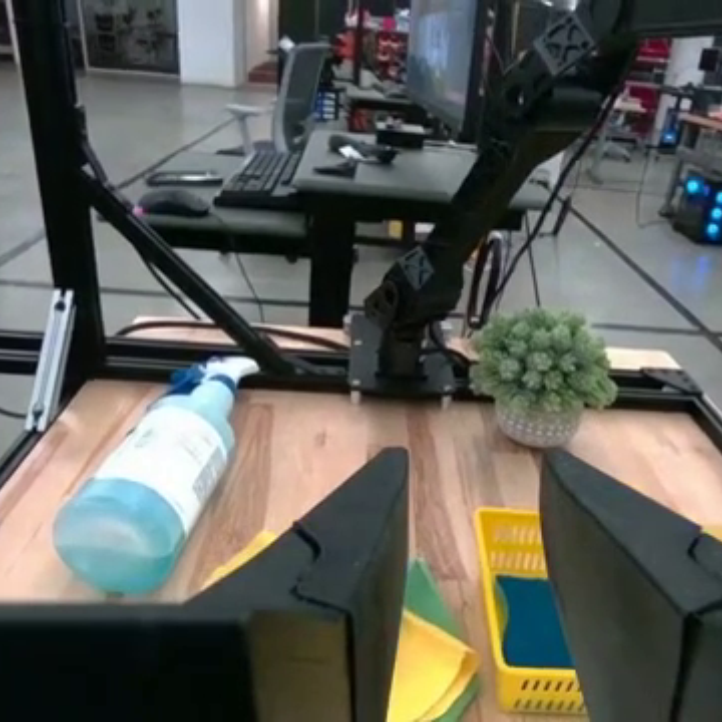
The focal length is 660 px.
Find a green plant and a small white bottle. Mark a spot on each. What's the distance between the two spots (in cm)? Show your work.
Green plant: pixel (542, 370), depth ≈ 64.3 cm
Small white bottle: pixel (123, 524), depth ≈ 45.4 cm
Gap in the image plane ≈ 34.4 cm
Depth gap = 64.3 − 45.4 = 18.9 cm
Total distance = √(gap in the image plane² + depth gap²) = √(34.4² + 18.9²) = 39.3 cm
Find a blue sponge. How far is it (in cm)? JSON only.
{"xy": [532, 628], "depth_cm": 47.6}
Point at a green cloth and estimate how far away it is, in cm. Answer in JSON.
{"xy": [426, 604], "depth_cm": 48.8}
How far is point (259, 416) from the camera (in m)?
0.714
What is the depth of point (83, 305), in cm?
71.2
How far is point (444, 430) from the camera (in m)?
0.726
